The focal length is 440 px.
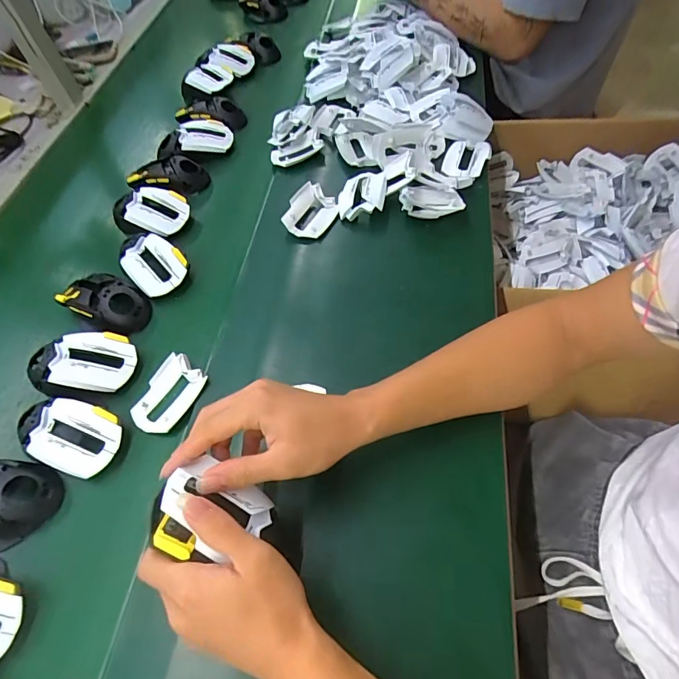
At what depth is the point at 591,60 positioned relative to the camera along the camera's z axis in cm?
75.2

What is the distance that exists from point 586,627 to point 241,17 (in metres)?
1.221

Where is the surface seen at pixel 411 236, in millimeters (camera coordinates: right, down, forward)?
(89, -128, 545)

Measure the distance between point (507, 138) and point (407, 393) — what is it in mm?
597

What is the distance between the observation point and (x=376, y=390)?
36.3cm

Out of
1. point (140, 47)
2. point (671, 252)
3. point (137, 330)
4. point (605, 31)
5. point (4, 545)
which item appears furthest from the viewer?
point (140, 47)

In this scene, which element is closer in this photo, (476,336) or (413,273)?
(476,336)

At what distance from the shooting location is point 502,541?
0.363m

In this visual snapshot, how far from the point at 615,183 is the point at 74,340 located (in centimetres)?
81.2

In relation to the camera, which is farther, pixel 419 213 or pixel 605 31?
pixel 605 31

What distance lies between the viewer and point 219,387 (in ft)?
1.496

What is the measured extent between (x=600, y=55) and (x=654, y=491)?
29.22 inches

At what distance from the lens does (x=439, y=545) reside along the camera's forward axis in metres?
0.368

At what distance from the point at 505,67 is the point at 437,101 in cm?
23.4

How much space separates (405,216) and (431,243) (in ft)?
0.162

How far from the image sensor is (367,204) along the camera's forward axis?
1.814ft

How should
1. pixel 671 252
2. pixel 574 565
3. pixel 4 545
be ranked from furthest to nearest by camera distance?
pixel 574 565 > pixel 4 545 > pixel 671 252

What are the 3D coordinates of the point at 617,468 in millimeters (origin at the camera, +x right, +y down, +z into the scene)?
(278, 129, 439)

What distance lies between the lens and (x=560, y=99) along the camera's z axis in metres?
0.820

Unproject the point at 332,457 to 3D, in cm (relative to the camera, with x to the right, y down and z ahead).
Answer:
(-0.5, 8.7, 32.6)

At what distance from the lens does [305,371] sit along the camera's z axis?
1.479ft

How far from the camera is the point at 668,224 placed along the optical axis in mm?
669

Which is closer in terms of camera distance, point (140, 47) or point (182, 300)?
point (182, 300)
